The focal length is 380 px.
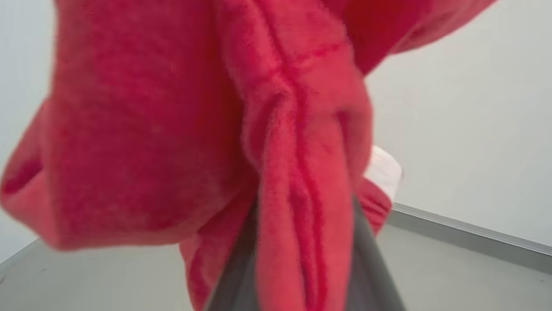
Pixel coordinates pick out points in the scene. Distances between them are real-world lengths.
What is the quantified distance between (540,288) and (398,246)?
0.241 m

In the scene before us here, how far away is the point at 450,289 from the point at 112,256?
0.625 m

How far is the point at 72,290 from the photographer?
2.335 ft

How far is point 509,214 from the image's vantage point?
0.637 m

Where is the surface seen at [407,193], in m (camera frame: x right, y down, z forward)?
(0.248, 0.072, 0.718)

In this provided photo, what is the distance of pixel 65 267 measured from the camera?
0.756 m

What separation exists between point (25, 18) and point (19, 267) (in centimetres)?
47.4

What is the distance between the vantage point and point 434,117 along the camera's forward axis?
61.5cm

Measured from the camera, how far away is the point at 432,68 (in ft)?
1.891

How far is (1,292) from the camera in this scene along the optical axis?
71.2 cm

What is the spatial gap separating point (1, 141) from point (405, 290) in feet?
2.273

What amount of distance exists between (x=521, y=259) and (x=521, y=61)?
1.211 ft

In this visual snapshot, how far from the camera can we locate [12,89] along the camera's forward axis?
583 mm

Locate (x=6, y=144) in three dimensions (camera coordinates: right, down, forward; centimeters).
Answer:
(-41.6, -1.8, 60.1)

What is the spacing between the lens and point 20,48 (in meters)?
0.573

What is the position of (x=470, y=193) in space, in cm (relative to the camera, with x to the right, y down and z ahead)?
(33.5, 6.5, 65.2)

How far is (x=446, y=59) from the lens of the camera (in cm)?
55.9
